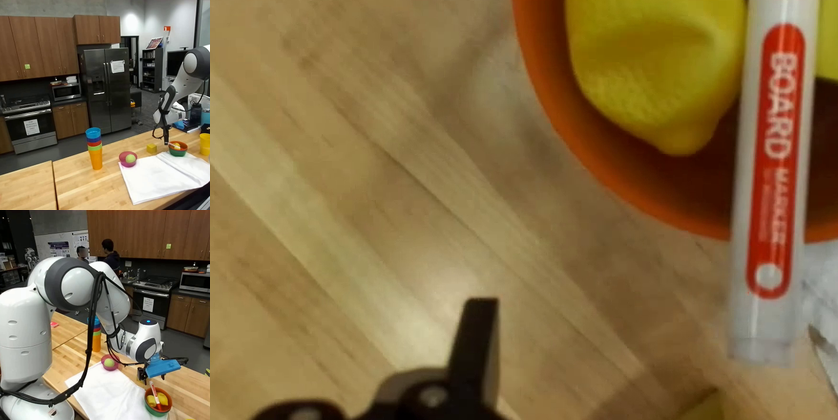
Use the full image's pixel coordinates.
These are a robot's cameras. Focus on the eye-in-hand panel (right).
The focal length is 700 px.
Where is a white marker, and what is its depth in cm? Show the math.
Location: (776, 134)
Endpoints: (737, 134), (809, 138)
Apparent size = √((809 - 737)² + (138 - 134)²) = 72 px
Real size ≈ 1.6 cm
Depth = focal length × real size / apparent size = 700 × 1.6 / 72 = 15.6 cm
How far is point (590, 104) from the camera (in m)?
0.181
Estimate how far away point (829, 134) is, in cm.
19.9
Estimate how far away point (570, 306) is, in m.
0.254
